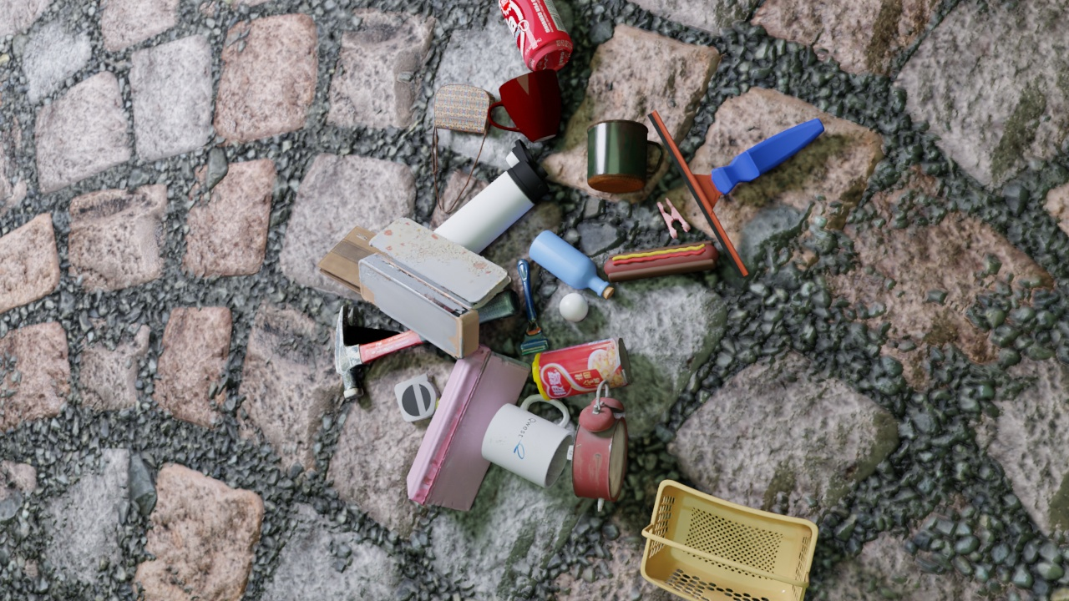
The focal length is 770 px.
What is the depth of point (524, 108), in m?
1.071
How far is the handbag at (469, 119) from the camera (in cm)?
117.7
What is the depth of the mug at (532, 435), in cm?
104.7
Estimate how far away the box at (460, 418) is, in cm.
108.4
